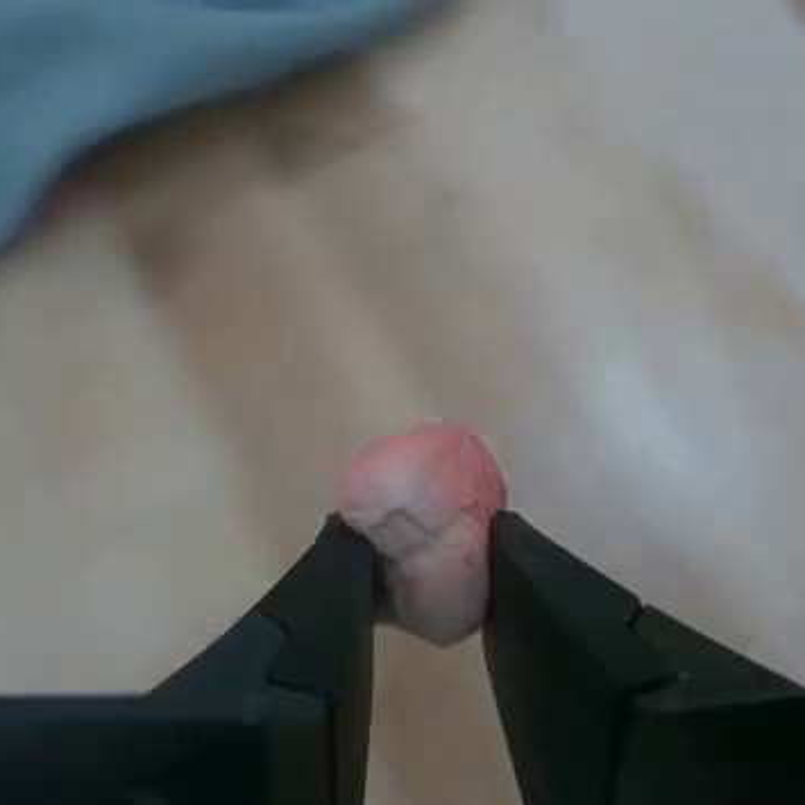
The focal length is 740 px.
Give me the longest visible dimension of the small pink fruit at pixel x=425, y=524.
Roughly 0.028 m at its longest.
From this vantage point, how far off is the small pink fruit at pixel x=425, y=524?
It's about 0.096 m away.
